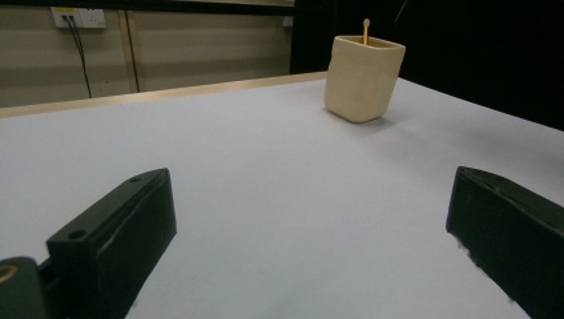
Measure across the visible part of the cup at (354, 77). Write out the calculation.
Physical span ~ 9.8 cm
Edge pixels: (327, 72), (394, 86)
Span in the image = sqrt((394 - 327)**2 + (86 - 72)**2) = 68 px
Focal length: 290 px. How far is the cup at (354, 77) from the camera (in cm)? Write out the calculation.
Depth = focal length * physical span / span in the image = 290 * 9.8 / 68 = 41.8 cm
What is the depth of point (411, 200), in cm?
28.4
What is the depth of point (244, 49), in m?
1.69
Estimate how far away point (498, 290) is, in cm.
20.3
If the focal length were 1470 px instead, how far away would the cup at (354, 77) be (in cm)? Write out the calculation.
Depth = focal length * physical span / span in the image = 1470 * 9.8 / 68 = 211.9 cm
